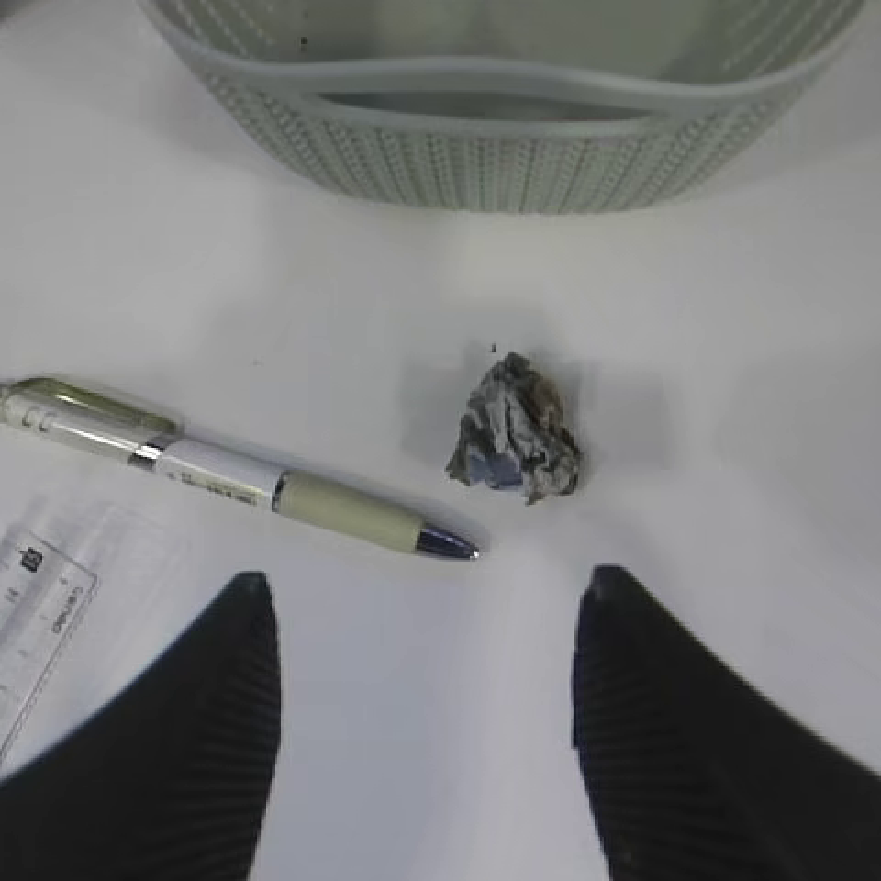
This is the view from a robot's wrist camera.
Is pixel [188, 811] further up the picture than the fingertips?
No.
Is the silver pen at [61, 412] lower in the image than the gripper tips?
No.
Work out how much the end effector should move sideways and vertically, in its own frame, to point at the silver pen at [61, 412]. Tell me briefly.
You'd move 0.095 m left and 0.030 m down.
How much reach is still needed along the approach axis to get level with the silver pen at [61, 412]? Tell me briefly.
0.125 m in the pointing direction.
